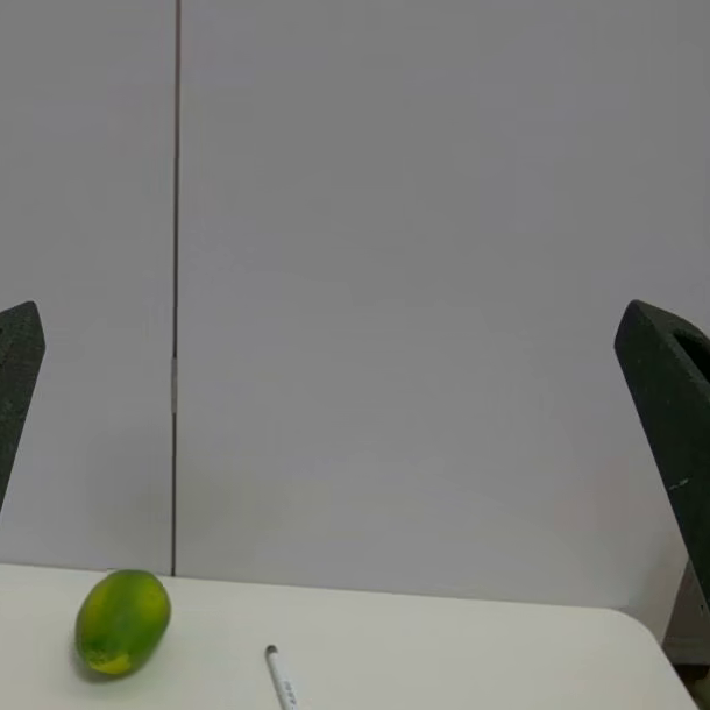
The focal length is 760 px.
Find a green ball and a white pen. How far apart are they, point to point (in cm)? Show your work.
Green ball: pixel (122, 620), depth ≈ 53.4 cm
White pen: pixel (290, 703), depth ≈ 53.4 cm
Offset in the image plane ≈ 13.2 cm
Depth offset = 53.4 - 53.4 = 0.0 cm
Distance = √(offset in the image plane² + depth offset²) = √(13.2² + 0.0²) = 13.2 cm
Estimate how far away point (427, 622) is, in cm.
63.2
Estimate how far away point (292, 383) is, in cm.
58.5
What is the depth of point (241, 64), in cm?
49.6
